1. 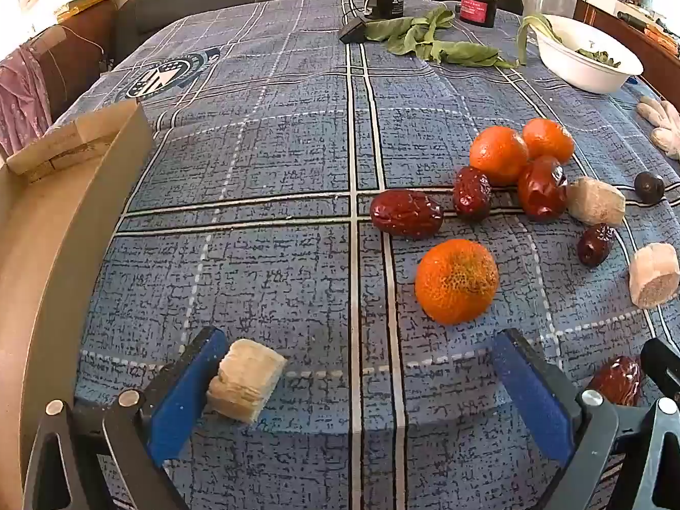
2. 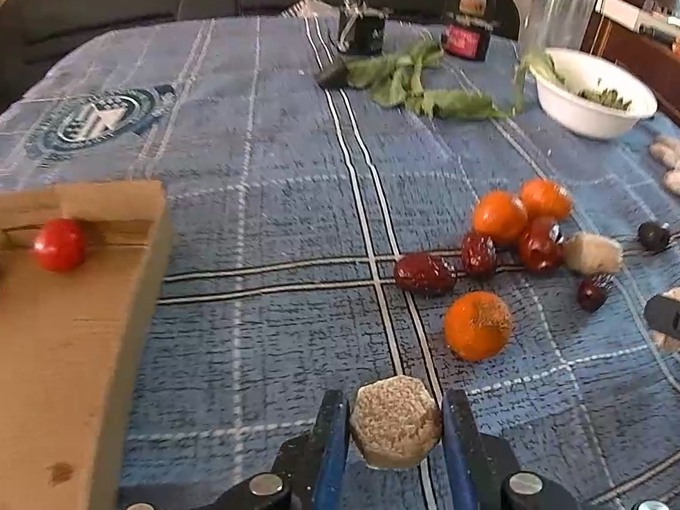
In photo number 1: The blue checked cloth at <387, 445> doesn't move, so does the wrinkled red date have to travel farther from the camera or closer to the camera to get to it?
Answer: closer
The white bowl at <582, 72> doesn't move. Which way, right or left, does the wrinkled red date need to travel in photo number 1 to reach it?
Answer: right
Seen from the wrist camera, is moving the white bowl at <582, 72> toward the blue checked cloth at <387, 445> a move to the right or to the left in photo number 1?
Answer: left
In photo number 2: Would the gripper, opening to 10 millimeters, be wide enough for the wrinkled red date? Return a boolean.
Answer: false
